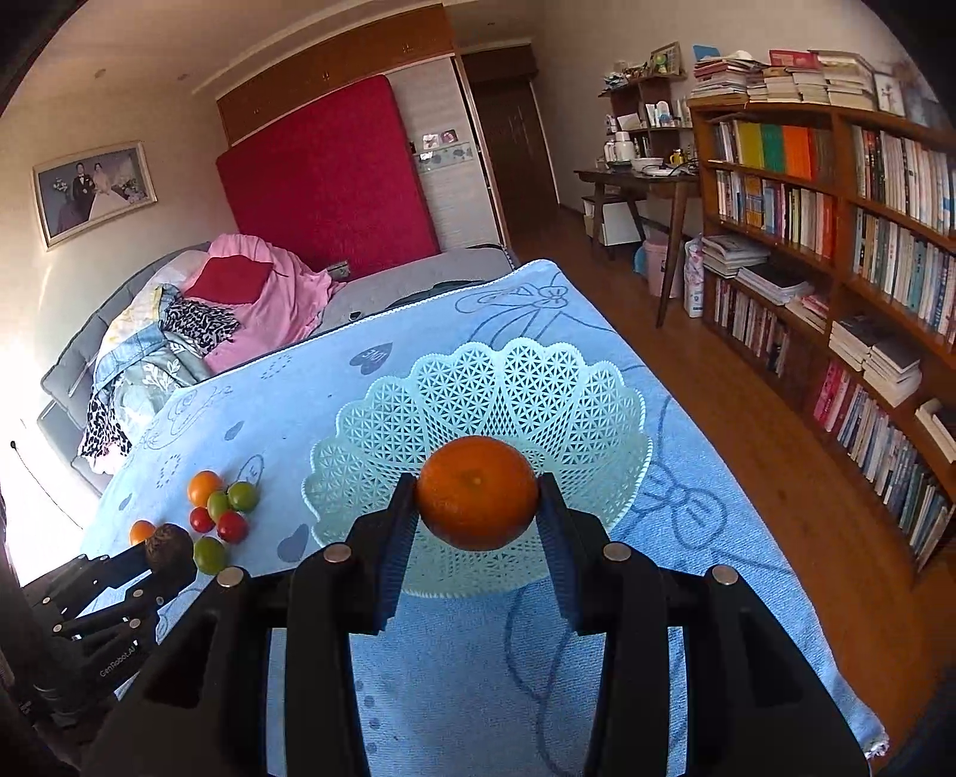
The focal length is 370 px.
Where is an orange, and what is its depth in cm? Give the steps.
Position in the image: (476, 492)
Edge pixels: (416, 493), (538, 493)
Size in the image = 538 - 416 = 122 px
Physical size ≈ 3.8 cm
Depth = focal length · physical size / size in the image = 370 · 3.8 / 122 = 11.5 cm
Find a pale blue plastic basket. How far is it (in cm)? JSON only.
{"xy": [572, 416], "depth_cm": 26.2}
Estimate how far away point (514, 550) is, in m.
0.20
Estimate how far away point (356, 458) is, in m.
0.26
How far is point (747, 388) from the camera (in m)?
1.18
